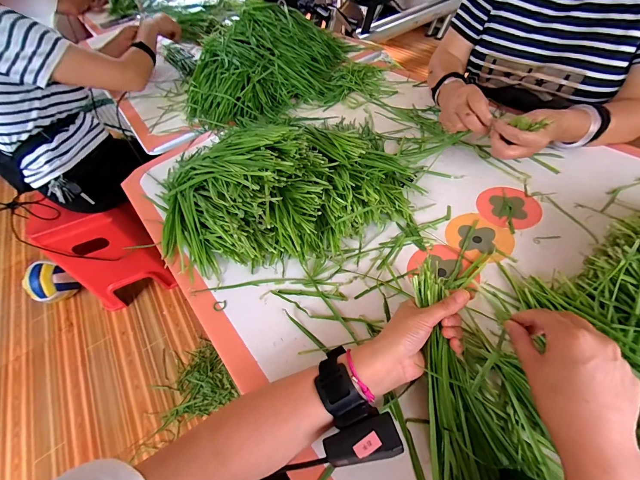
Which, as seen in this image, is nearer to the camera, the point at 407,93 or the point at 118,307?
the point at 407,93

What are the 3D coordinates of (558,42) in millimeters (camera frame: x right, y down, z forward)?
(475, -393, 562)

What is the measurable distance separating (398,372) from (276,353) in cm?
15.8

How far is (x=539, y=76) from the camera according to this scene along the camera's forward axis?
59.2 cm

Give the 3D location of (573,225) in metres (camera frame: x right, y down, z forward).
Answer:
(0.396, -0.022, 0.441)

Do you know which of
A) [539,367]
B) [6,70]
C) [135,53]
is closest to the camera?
[539,367]

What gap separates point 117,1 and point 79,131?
118.5 centimetres

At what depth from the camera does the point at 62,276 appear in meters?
1.249

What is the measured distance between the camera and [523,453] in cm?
27.3

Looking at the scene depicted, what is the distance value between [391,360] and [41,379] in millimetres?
1594

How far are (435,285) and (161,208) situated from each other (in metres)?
0.540

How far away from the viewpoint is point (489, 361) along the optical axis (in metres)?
0.294

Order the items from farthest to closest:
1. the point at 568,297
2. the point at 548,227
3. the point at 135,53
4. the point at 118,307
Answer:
the point at 118,307 > the point at 135,53 > the point at 548,227 > the point at 568,297

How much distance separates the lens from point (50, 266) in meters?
1.247

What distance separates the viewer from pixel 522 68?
2.004ft

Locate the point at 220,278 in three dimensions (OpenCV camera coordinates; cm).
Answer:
(-15.5, 6.0, 44.5)

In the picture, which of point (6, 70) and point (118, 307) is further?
point (118, 307)

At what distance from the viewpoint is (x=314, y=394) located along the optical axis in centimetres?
28.2

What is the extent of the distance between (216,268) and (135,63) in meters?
0.761

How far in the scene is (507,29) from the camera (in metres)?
0.609

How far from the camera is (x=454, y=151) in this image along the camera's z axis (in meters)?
0.576

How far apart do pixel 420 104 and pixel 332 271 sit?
54.8 centimetres

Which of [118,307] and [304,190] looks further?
[118,307]
